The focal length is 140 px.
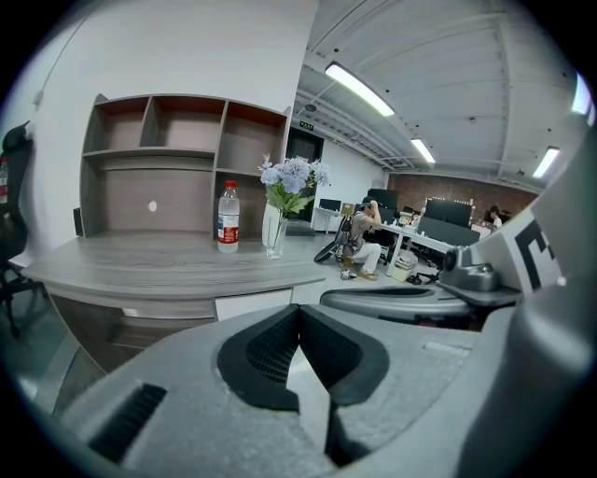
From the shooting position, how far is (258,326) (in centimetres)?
7.3

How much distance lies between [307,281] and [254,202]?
0.480 m

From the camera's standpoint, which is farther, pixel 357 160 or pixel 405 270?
pixel 357 160

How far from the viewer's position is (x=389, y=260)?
2671mm

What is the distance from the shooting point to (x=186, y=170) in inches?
18.83

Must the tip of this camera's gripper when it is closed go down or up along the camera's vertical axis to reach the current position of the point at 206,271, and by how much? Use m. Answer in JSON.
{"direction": "down", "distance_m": 0.034}

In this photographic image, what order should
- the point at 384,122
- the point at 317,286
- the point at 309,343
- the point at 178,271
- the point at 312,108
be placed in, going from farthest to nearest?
the point at 384,122
the point at 312,108
the point at 317,286
the point at 178,271
the point at 309,343

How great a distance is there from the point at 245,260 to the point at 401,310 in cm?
40.7

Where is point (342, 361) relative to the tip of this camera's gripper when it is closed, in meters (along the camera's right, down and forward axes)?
(0.016, 0.015, -0.050)

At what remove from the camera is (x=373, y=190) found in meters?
2.489

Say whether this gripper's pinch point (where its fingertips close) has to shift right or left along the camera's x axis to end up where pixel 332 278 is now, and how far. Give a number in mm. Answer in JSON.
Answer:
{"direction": "right", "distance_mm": 424}

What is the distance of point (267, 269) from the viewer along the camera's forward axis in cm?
38.0

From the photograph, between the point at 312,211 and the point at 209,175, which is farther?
the point at 312,211

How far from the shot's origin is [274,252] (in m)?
0.462

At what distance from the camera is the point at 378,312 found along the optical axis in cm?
7.0

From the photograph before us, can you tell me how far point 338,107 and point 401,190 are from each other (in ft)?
13.470

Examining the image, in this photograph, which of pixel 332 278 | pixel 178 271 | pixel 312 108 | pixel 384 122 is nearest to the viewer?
pixel 178 271

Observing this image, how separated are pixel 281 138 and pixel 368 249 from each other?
189.9 centimetres

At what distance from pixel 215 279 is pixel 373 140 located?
14.673ft

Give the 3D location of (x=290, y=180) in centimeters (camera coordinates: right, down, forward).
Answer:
(-2.0, -12.7, 30.5)

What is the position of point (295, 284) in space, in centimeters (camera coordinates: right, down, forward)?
(-1.0, 11.9, 33.9)

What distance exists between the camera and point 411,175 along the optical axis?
4244 mm

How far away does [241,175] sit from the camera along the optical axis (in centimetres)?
53.8

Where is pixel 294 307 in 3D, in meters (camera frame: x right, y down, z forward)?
(-0.004, 0.053, 0.099)

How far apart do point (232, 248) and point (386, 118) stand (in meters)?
3.452

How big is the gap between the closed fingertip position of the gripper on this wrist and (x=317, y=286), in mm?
1554

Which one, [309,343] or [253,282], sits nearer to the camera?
[309,343]
